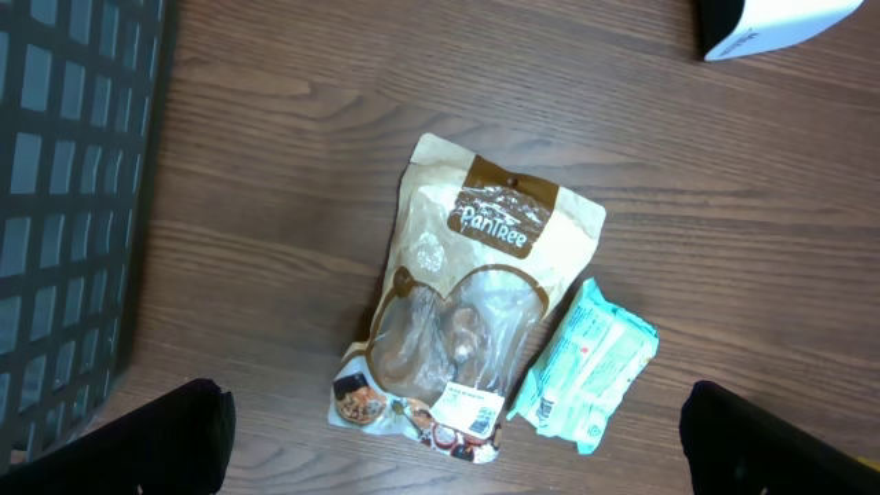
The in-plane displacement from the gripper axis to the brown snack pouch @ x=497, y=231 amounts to 4 cm right and 6 cm down.
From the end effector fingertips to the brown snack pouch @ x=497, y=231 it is 25 cm.
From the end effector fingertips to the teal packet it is 27 cm.
